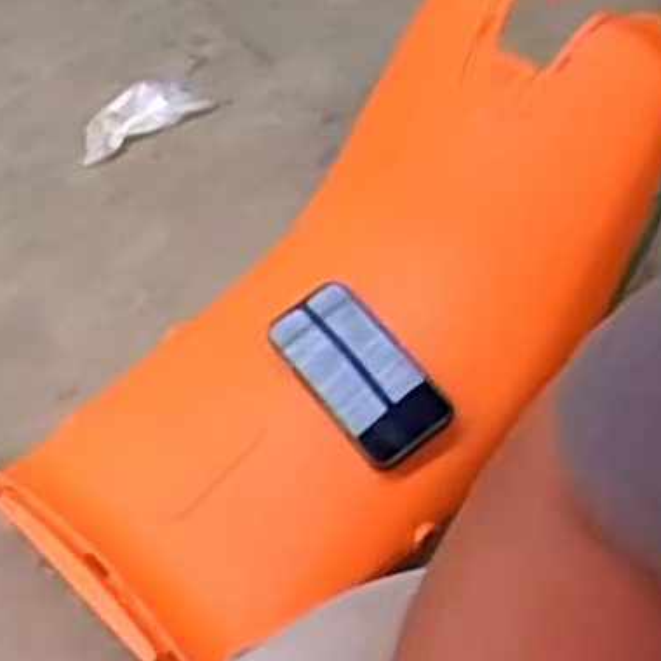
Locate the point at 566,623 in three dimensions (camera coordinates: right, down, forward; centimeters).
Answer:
(6.4, 7.8, 36.0)

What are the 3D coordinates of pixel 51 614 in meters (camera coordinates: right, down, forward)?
(-0.220, 0.220, 1.041)

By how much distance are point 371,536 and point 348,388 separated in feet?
0.368

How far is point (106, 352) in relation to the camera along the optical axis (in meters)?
1.182

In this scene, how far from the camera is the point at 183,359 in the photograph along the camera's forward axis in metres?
1.079

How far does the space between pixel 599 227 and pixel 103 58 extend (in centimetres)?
65.3

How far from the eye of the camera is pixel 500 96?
1.021 meters

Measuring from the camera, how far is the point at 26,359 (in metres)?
1.194

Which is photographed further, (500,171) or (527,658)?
(500,171)

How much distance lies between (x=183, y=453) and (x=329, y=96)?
1.678 ft

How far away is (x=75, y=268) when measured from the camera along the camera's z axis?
4.036 ft

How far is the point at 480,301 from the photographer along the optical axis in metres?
1.053

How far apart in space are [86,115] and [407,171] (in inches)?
19.92

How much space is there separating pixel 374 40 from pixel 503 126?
44.9cm

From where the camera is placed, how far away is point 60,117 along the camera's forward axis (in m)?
1.399

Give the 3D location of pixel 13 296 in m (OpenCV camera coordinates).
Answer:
(-0.304, -0.034, 1.223)

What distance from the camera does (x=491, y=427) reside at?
1.033m

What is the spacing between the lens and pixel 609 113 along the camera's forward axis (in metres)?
1.020

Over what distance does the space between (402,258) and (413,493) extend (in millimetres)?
187

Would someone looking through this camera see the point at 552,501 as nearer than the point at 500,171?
Yes
